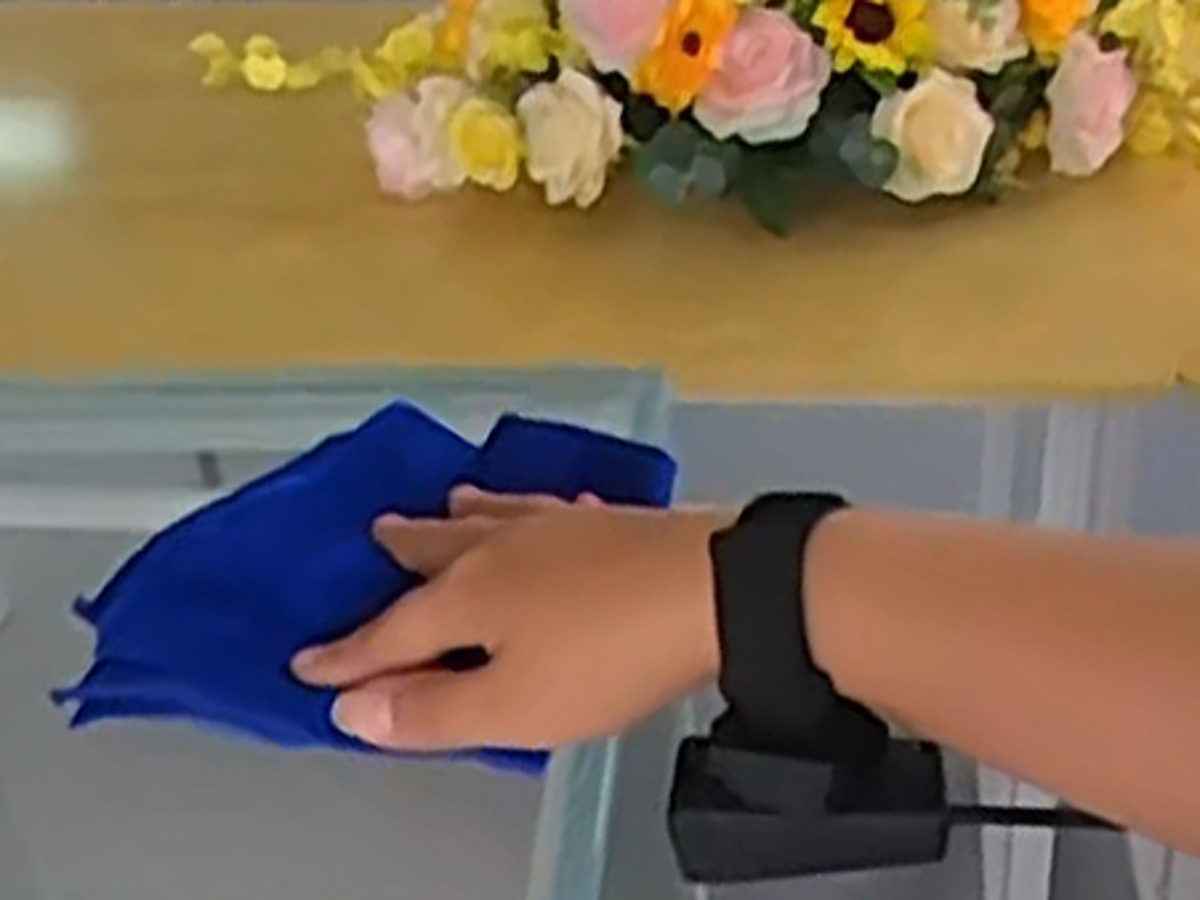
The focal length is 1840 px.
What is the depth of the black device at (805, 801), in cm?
46.7
